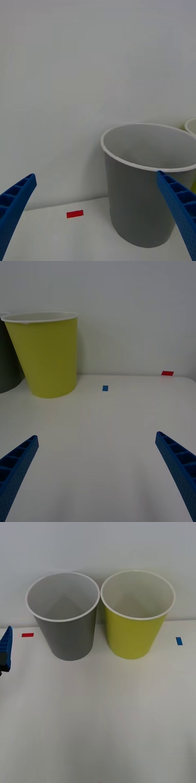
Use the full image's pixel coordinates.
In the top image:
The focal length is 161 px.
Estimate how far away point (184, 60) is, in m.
0.397
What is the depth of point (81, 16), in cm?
32.2
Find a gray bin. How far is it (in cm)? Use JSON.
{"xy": [143, 200], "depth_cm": 28.9}
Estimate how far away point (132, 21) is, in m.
0.344
